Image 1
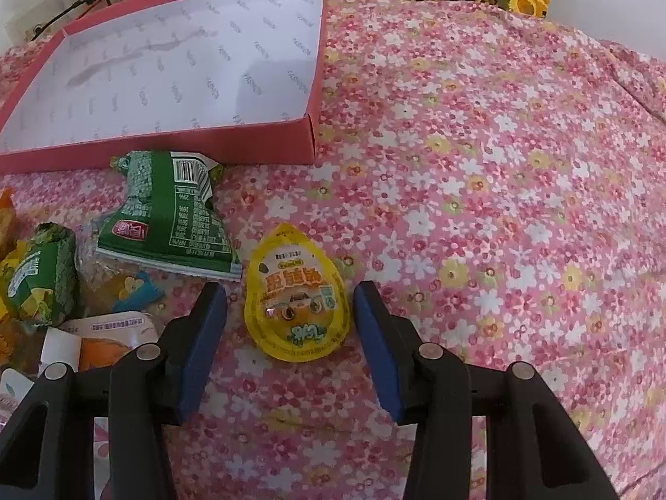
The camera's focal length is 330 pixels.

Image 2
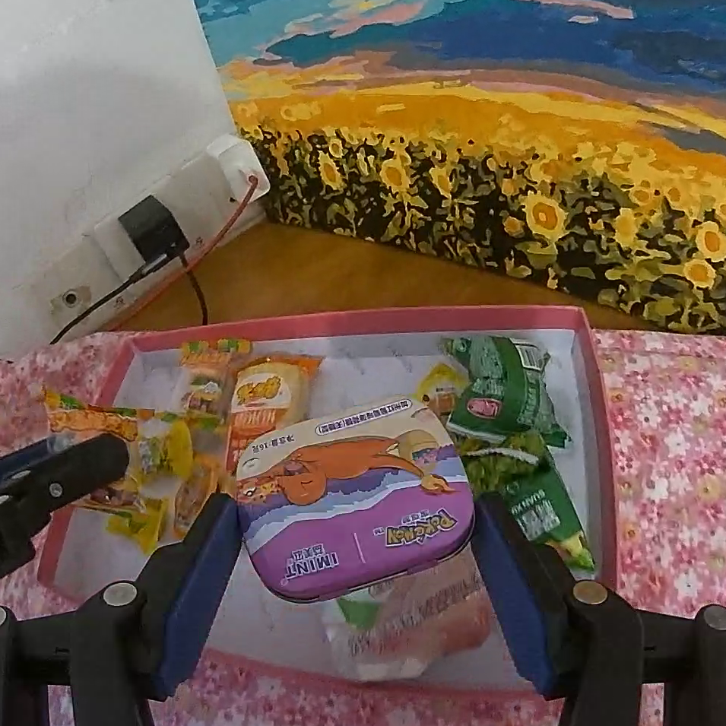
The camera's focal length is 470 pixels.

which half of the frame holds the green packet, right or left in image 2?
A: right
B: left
A: right
